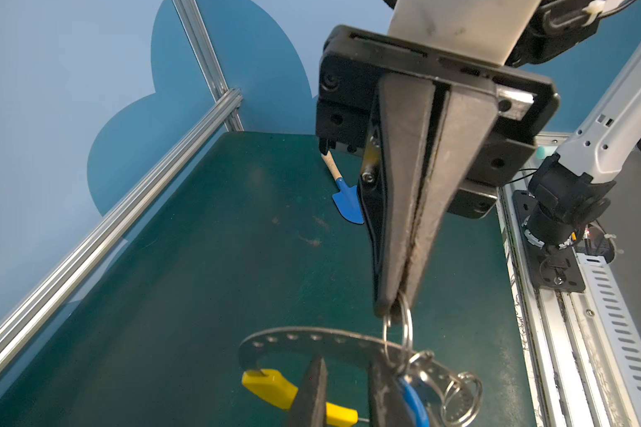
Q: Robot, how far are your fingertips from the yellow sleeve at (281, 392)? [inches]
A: 1.3
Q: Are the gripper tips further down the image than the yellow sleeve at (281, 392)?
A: no
